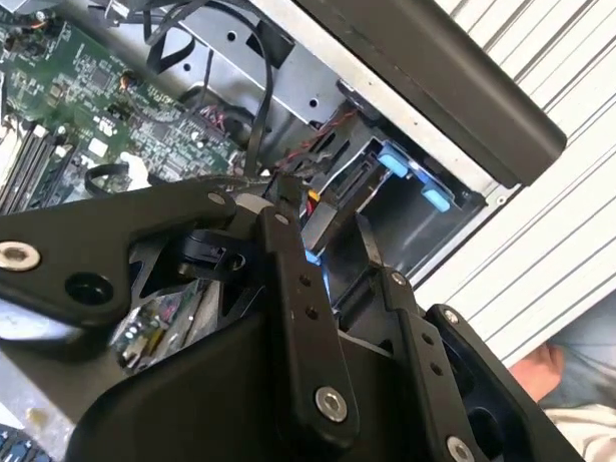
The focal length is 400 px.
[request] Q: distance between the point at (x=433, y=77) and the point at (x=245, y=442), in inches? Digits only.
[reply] 6.5
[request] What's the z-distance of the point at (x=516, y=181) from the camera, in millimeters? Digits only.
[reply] 196
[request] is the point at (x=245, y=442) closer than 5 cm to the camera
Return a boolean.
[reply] false
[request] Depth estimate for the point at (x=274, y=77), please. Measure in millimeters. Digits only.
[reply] 240
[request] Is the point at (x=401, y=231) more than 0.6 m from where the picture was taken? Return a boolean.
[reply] false
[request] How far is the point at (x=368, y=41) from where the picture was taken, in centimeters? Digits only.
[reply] 16.7
